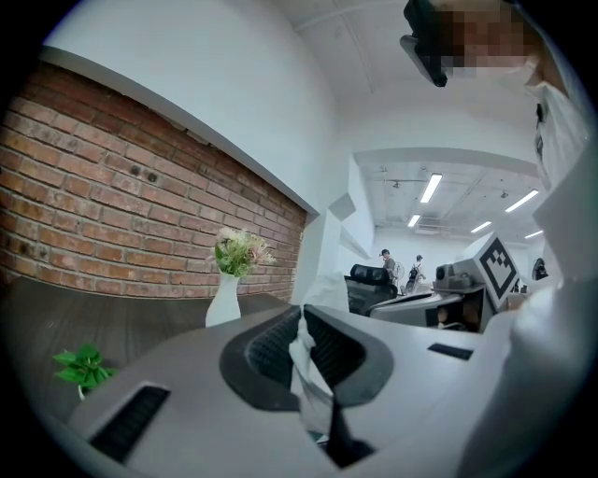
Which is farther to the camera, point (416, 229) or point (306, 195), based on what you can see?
point (416, 229)

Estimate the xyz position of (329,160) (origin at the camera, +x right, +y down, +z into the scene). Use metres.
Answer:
(0.297, -0.766, 1.251)

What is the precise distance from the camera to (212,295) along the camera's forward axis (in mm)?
597

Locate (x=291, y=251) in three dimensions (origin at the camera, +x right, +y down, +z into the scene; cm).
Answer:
(-6.2, 10.4, 112.0)

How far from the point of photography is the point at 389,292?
1.04 m

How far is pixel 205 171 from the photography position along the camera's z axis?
521 mm

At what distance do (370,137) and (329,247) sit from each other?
1.22m

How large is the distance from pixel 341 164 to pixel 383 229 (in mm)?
4864

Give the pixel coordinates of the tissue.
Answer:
(306, 373)

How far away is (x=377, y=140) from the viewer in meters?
1.13

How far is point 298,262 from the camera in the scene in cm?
120.0

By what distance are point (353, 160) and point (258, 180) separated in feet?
3.37

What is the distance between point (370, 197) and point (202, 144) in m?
4.40

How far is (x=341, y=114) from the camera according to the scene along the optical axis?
4.681 ft

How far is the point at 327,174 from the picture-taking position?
122.4cm

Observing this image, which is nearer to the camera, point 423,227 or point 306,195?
point 306,195

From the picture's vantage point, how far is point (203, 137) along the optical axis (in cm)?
44.0

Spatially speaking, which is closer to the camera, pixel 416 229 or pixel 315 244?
pixel 315 244
